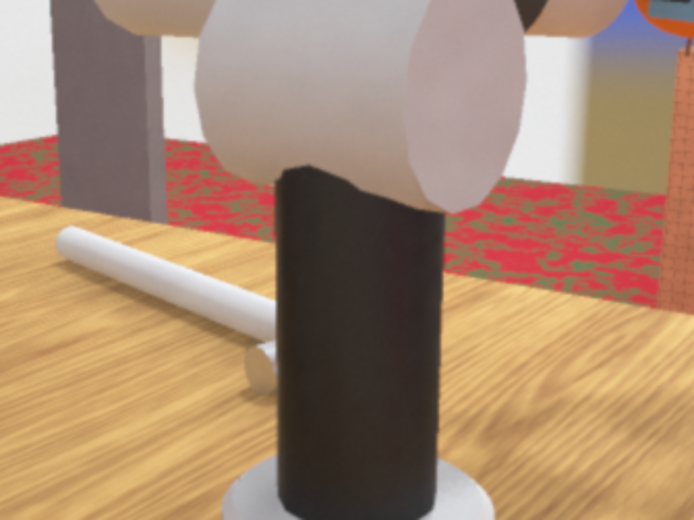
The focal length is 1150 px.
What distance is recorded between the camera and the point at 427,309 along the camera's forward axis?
38.1cm

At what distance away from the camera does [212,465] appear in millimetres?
520

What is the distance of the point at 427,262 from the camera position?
376 millimetres

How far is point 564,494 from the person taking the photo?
49.9 cm

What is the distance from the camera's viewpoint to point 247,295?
27.17 inches

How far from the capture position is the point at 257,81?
35.7 cm
